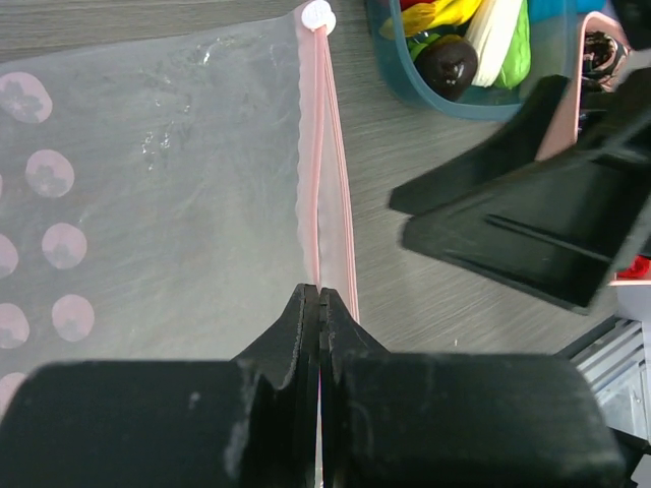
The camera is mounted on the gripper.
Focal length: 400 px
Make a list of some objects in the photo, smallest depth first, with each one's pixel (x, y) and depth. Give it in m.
dark purple toy eggplant: [448, 65], 0.380 m
white and green toy vegetable: [490, 32], 0.392 m
green toy pepper: [516, 67], 0.436 m
blue plastic bin: [553, 22], 0.458 m

